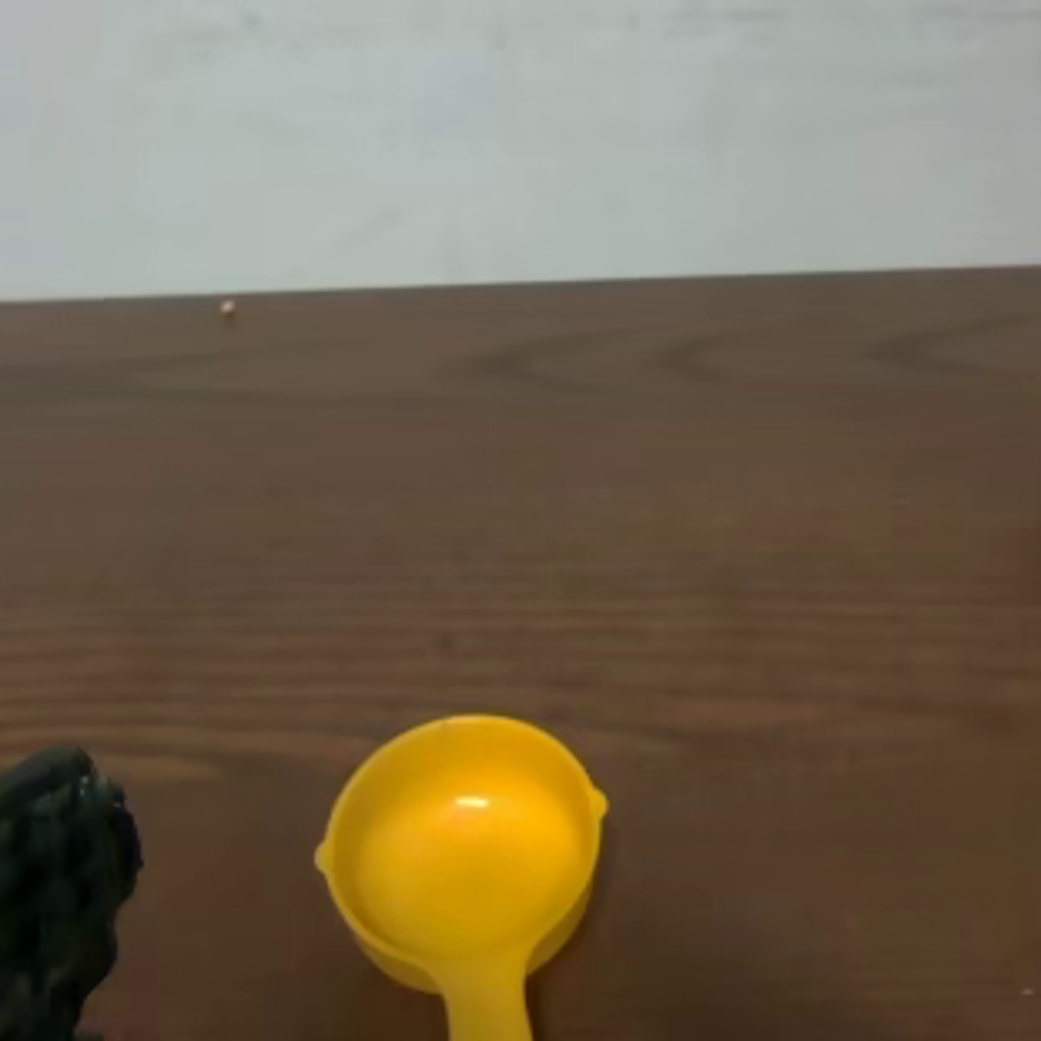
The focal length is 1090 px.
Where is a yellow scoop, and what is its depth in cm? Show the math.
Location: (463, 828)
Endpoints: (332, 813), (578, 920)
Size in the image = √((578 − 332)² + (920 − 813)²) = 268 px
Actual size ≈ 6.5 cm
Distance = focal length × actual size ÷ size in the image = 1090 × 6.5 ÷ 268 = 26.4 cm
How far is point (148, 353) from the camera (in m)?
0.536
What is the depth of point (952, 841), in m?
0.291
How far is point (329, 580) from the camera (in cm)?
38.5
